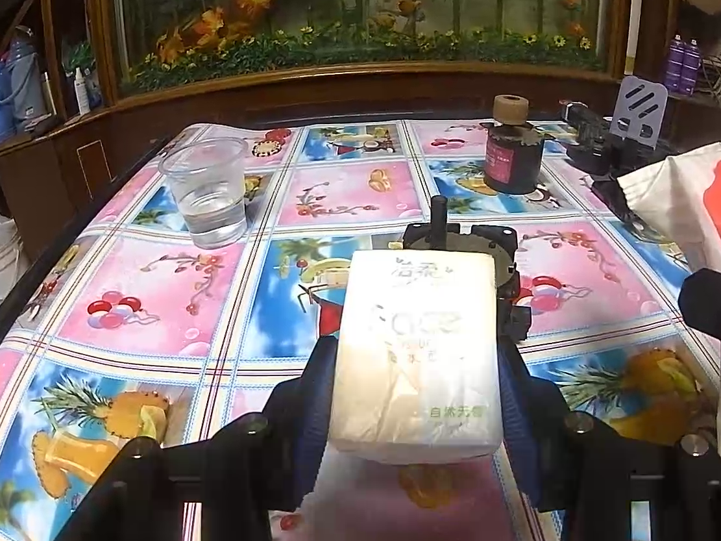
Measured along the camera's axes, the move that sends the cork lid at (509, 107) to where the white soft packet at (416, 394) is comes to 8.9 centimetres left, 16.8 centimetres down and 25.2 centimetres back.
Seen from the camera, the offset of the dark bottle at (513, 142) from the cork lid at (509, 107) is 0.4 centimetres right, 3.2 centimetres down and 0.9 centimetres forward.
